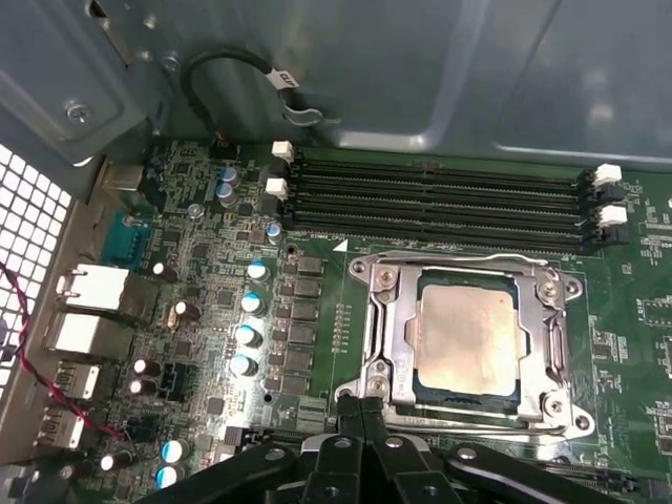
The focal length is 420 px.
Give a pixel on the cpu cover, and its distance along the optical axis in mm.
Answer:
(383, 327), 176 mm

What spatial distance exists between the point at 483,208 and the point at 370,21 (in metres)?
0.10

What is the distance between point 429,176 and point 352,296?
69 mm

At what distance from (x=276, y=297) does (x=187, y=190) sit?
0.240ft

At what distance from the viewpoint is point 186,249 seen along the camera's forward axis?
0.20 metres

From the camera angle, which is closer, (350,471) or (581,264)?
(350,471)

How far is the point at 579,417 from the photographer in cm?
16.5

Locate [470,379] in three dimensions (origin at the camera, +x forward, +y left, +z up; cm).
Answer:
(16.4, -5.4, -4.9)

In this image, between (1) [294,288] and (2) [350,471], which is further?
(1) [294,288]

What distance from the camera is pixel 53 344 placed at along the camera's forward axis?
156 mm

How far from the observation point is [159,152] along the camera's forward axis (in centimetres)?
21.6

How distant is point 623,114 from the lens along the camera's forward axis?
170mm

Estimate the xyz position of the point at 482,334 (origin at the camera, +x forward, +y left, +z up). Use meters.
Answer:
(0.169, -0.061, -0.032)

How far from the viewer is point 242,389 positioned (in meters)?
0.17

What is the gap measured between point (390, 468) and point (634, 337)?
0.14 metres

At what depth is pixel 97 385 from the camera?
0.16 meters

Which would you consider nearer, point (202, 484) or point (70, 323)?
point (202, 484)

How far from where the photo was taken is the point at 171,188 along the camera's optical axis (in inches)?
8.20
